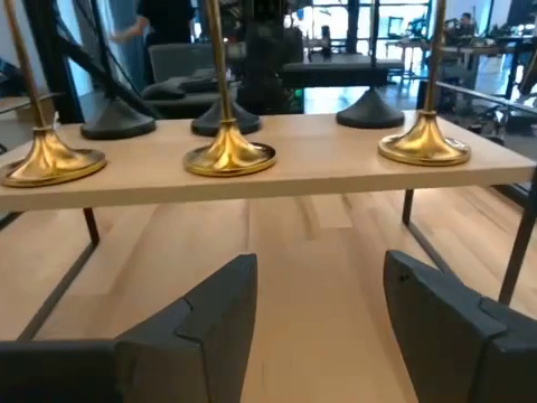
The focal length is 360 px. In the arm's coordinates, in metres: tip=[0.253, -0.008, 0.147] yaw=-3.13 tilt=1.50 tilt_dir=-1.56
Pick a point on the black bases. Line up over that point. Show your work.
Black bases: pixel (119, 118)
Going straight down, the gripper lands: below the picture
Error right in the picture ≈ -0.177 m
Error up in the picture ≈ 0.264 m
Picture right, in the arm's axes = (cos(yaw), sin(yaw)) = (cos(-3.13), sin(-3.13)) = (-1.000, -0.012)
Picture up, in the arm's axes = (-sin(yaw), cos(yaw)) = (0.012, -1.000)
Move = error right × picture right + error up × picture up = -0.177 × (-1.000, -0.012) + 0.264 × (0.012, -1.000) = (0.180, -0.262) m
Target = tip + move = (0.253, -0.008) + (0.180, -0.262) = (0.433, -0.270) m
Distance to move = √(0.180² + (-0.262)²) = 0.318 m
Lined up to begin with (within 0.02 m)? 0.318 ≥ 0.02, so no
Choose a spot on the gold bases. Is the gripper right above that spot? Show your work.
Gold bases: pixel (228, 156)
Going straight down, the gripper lands: below the picture
Error right in the picture ≈ -0.050 m
Error up in the picture ≈ 0.141 m
Picture right, in the arm's axes = (cos(yaw), sin(yaw)) = (cos(-3.13), sin(-3.13)) = (-1.000, -0.012)
Picture up, in the arm's axes = (-sin(yaw), cos(yaw)) = (0.012, -1.000)
Move = error right × picture right + error up × picture up = -0.050 × (-1.000, -0.012) + 0.141 × (0.012, -1.000) = (0.052, -0.140) m
Target = tip + move = (0.253, -0.008) + (0.052, -0.140) = (0.305, -0.148) m
Distance to move = √(0.052² + (-0.140)²) = 0.149 m
Lined up (within 0.02 m)? 0.149 ≥ 0.02, so no
